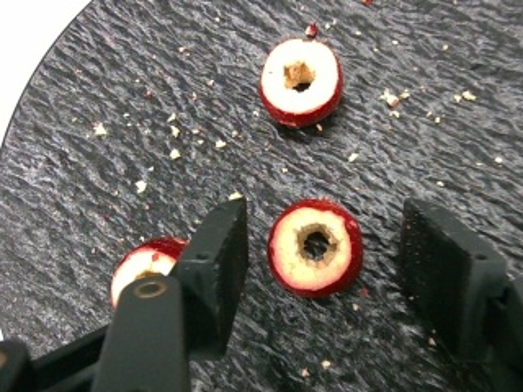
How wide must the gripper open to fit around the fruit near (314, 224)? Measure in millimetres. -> Approx. 29 millimetres
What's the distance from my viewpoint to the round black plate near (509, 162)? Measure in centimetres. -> Approx. 11.4 centimetres
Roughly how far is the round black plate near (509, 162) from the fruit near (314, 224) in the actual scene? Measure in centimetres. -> Approx. 6.6 centimetres
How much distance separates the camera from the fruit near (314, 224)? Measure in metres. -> Approx. 0.109 metres
